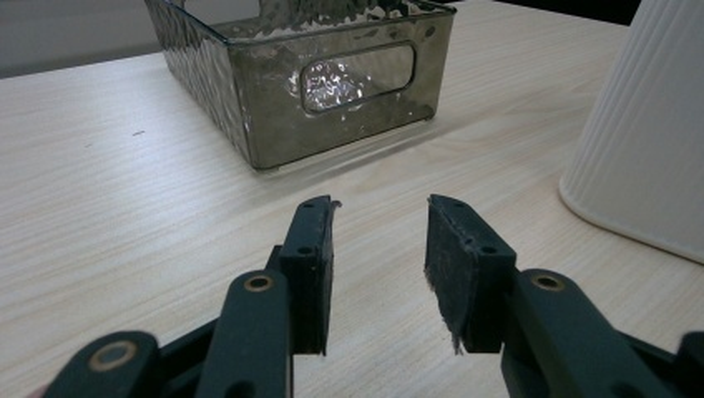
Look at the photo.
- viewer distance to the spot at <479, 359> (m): 0.138
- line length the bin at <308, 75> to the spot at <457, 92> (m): 0.211
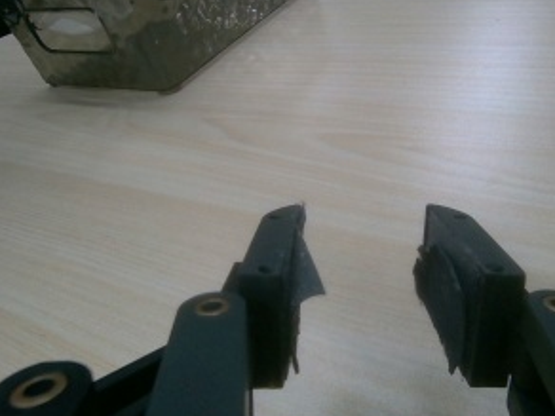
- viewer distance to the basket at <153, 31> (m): 0.287
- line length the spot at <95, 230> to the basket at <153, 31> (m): 0.147
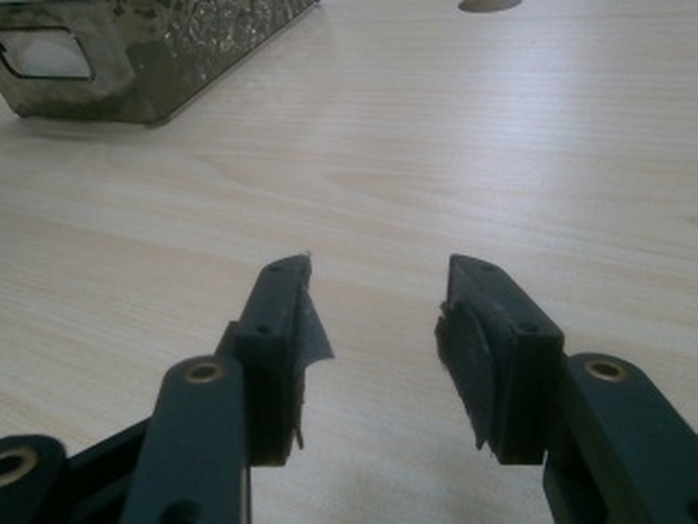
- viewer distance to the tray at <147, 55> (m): 0.275
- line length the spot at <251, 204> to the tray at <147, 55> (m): 0.130
